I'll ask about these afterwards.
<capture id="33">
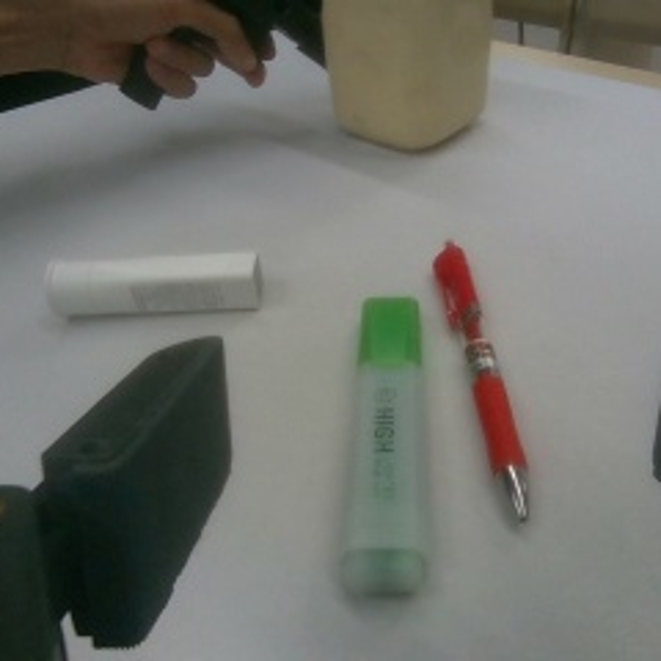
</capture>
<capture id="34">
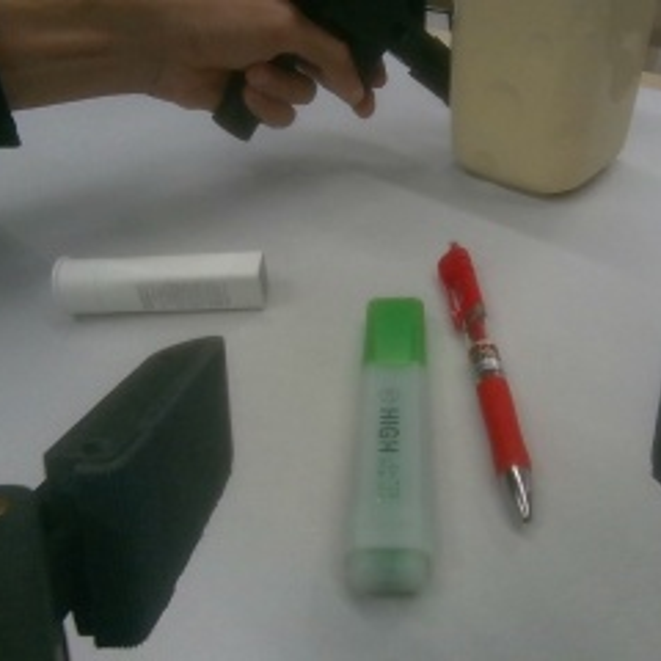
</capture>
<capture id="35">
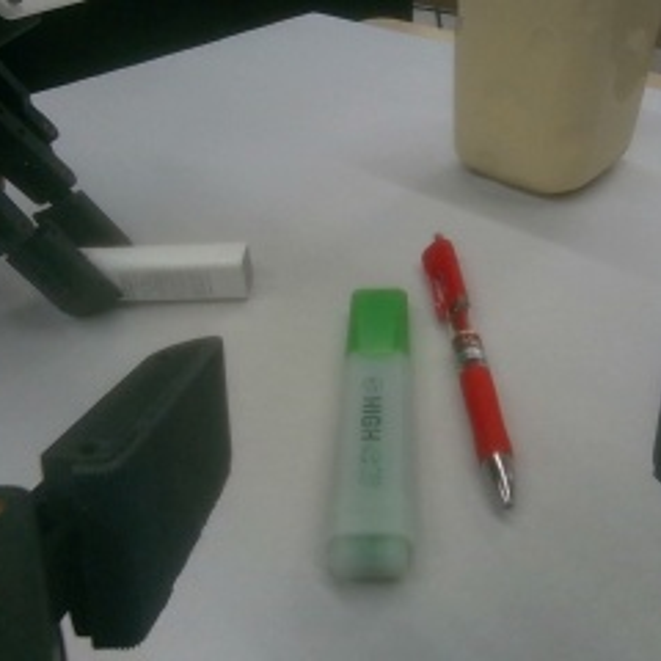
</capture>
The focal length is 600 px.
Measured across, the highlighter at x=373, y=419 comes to 2.5 centimeters.
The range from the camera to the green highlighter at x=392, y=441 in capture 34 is 19.0 centimeters.
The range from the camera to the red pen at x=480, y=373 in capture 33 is 21.6 centimeters.
